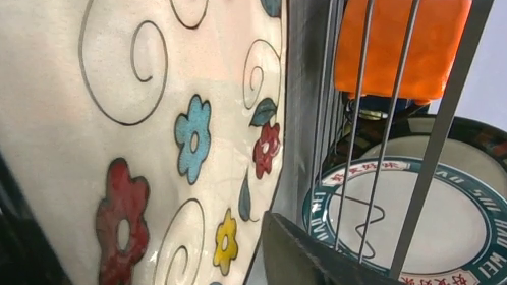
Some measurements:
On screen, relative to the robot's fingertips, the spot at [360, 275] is lower.
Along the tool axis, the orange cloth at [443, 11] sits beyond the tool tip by 18.8 centimetres.
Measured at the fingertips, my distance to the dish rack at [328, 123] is 34.4 centimetres.
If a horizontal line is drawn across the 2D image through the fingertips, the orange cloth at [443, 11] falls above it.
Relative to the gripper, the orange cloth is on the right.
